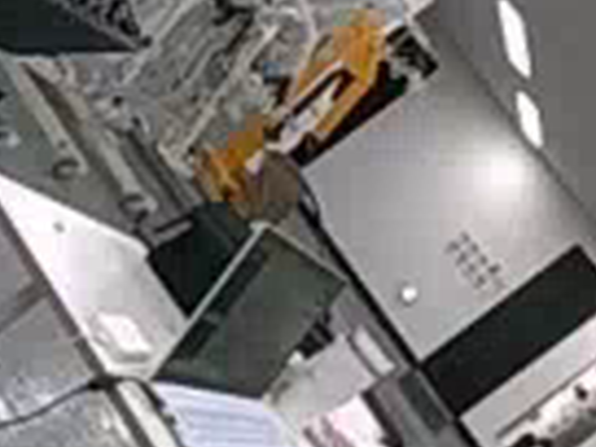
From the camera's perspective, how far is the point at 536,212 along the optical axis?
8.766 metres

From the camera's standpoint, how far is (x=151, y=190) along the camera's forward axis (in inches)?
199.84

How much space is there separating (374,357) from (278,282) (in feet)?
1.201

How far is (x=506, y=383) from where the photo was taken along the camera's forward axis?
8.742m

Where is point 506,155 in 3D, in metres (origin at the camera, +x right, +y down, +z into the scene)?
(1.973, -0.637, 8.797)

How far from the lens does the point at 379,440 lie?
196.1 centimetres

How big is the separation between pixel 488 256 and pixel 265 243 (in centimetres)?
783.4

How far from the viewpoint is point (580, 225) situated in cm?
873.5

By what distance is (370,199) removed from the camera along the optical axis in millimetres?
8870

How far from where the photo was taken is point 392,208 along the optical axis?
885.3 cm

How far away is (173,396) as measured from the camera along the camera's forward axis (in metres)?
1.159

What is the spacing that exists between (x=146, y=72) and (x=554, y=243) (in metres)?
4.722

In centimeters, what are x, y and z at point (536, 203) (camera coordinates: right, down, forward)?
(226.6, -18.6, 876.8)

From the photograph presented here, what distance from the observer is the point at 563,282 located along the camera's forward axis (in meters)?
8.757

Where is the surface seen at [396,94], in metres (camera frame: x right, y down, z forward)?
(0.935, -1.177, 8.754)
